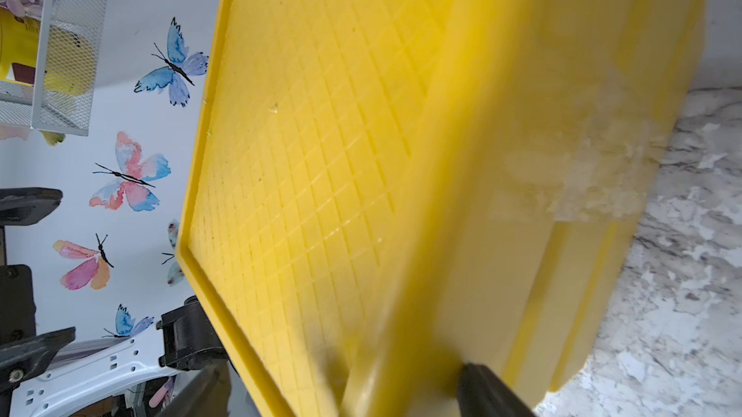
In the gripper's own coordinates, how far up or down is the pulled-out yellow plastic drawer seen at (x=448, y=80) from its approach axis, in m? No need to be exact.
0.08 m up.
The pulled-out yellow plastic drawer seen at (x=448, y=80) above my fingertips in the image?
Yes.
